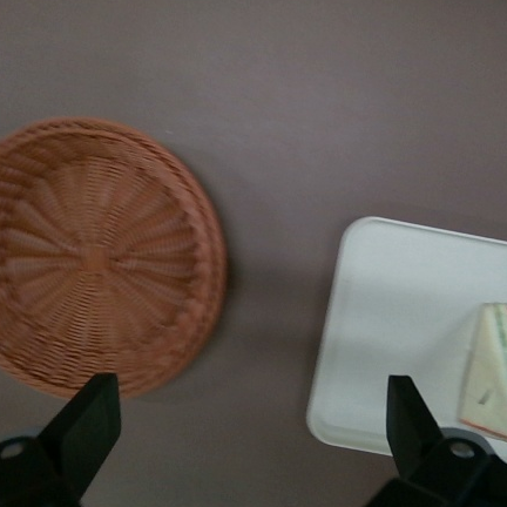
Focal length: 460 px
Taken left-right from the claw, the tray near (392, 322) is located 13 cm right.
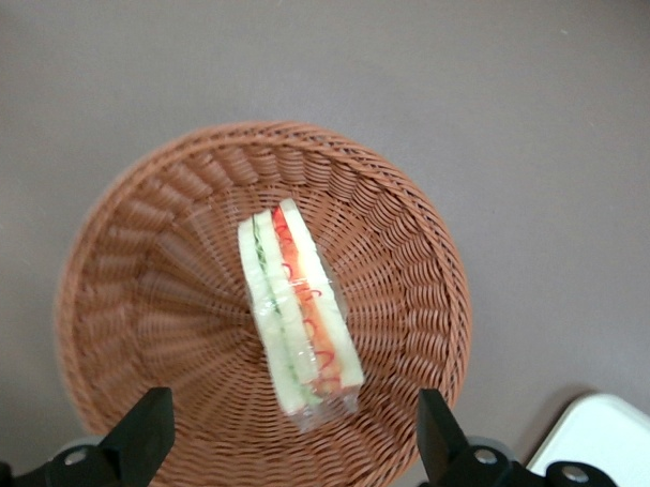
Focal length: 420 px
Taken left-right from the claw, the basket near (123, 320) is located 15 cm left.
